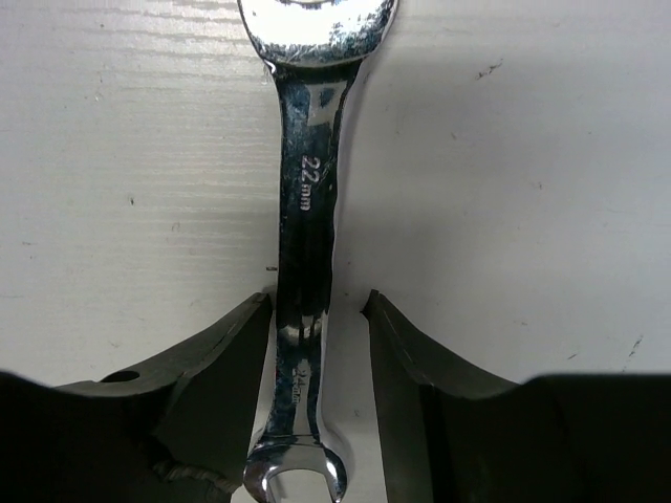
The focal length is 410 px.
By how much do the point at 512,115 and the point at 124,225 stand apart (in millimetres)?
130

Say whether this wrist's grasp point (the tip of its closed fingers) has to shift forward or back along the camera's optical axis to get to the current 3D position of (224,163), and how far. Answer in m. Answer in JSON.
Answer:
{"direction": "back", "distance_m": 0.019}

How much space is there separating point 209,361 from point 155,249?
72 millimetres

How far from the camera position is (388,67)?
11.8 centimetres

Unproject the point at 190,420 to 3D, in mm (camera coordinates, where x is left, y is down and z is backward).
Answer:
(25, 28, -71)

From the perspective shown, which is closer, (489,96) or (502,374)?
(489,96)

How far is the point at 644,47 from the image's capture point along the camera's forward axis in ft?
0.380

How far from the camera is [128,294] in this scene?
0.150 m

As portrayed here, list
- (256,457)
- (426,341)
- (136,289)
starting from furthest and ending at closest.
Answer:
(256,457) → (136,289) → (426,341)

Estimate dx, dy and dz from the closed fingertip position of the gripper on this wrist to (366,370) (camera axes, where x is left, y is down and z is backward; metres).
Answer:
(-0.018, 0.028, -0.014)

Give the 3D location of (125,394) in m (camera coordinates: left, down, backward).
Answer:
(0.029, 0.019, -0.057)

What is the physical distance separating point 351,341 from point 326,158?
71mm

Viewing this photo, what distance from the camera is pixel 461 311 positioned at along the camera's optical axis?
15.2 cm

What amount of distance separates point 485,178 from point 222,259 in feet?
0.303

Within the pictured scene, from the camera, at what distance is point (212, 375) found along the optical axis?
0.270 ft

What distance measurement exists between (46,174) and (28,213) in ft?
0.054

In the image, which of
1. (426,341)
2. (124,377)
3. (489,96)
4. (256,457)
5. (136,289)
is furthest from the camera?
(256,457)

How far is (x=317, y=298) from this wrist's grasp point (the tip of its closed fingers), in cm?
1.0

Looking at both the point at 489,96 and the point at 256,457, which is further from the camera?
the point at 256,457

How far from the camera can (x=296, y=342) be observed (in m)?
0.146

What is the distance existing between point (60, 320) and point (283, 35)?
0.132m

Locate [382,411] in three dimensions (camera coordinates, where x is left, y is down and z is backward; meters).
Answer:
(-0.012, 0.041, -0.110)

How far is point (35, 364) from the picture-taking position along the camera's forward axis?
0.536 ft

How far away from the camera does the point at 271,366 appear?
162 millimetres

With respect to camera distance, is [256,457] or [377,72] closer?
[377,72]

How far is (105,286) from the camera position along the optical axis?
148 millimetres

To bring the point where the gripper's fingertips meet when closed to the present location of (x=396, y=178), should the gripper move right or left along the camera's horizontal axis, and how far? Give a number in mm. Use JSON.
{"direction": "right", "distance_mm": 26}
